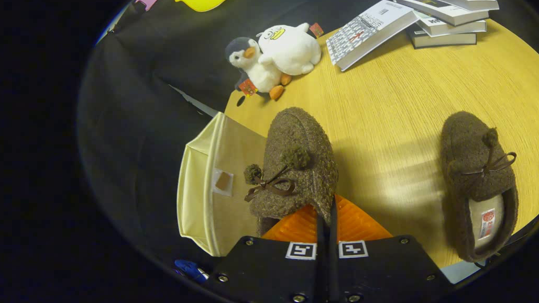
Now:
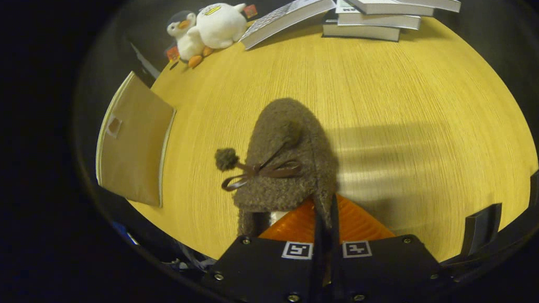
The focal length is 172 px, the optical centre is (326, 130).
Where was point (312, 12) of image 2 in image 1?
[401, 26]
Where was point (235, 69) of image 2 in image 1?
[346, 93]
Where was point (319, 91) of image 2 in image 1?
[454, 102]
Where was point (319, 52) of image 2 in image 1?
[426, 64]
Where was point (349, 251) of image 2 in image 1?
on the gripper
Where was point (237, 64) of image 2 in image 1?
[343, 87]
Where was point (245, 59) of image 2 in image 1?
[351, 80]
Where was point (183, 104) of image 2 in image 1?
hidden
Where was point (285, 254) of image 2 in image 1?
on the gripper
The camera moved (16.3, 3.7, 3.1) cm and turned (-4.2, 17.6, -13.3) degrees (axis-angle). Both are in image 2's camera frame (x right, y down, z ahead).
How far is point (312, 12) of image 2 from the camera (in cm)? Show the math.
In image 1: (401, 26)
Lens distortion: too large to triangulate
Estimated depth ≈ 28.3 cm
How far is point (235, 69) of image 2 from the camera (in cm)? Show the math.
In image 1: (346, 93)
Lens distortion: too large to triangulate
Estimated depth ≈ 33.2 cm
